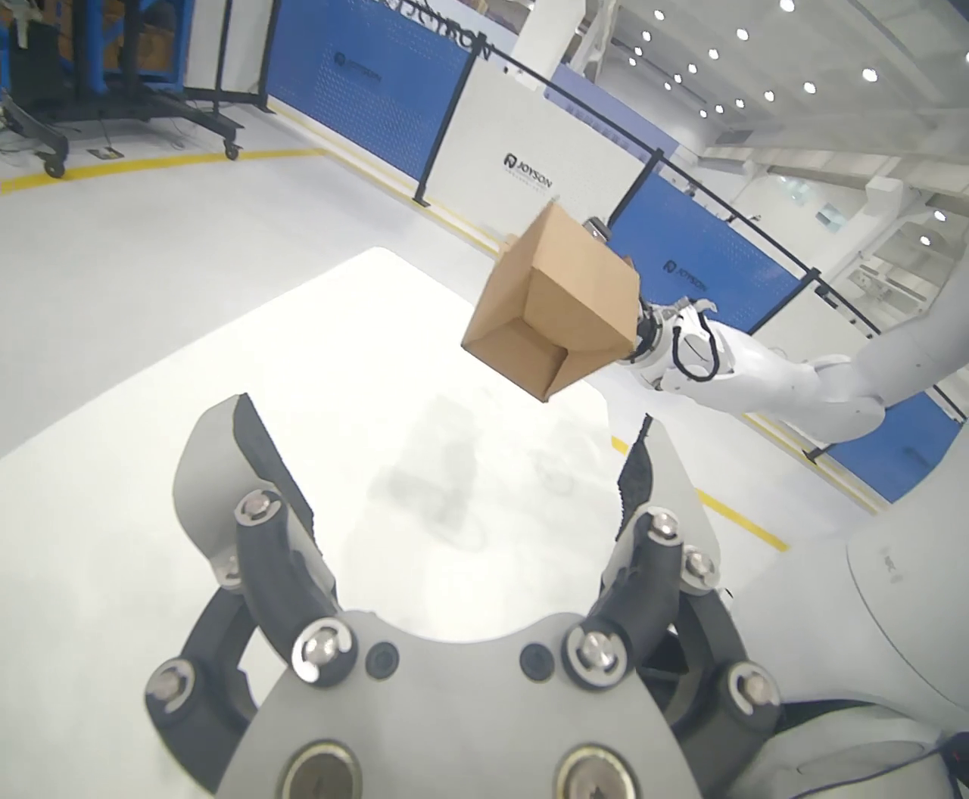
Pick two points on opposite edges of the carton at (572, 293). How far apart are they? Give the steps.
Physical size ≈ 10.9 cm
Endpoints: (503, 375), (611, 249)
Size in pixels = √((611 − 503)² + (375 − 249)²) = 166 px
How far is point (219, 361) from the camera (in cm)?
38.3
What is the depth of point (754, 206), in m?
4.152
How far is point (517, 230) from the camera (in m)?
2.957
